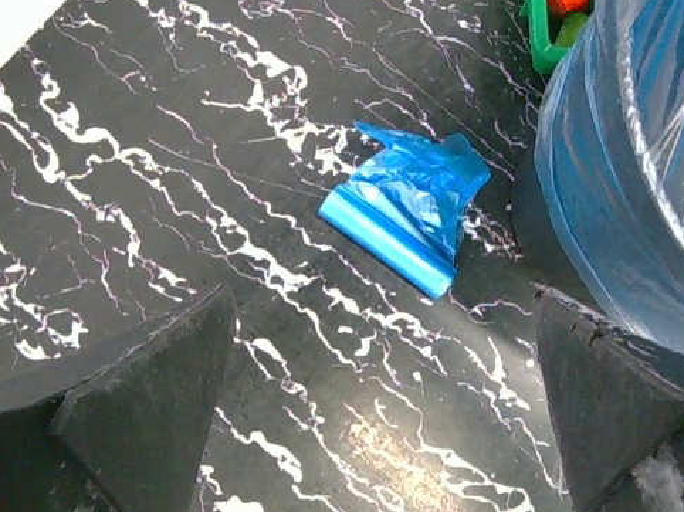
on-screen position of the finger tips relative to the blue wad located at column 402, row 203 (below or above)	below
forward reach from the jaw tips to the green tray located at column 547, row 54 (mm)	279
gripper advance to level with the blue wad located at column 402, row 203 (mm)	210
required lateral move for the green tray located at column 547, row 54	right
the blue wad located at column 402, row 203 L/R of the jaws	right
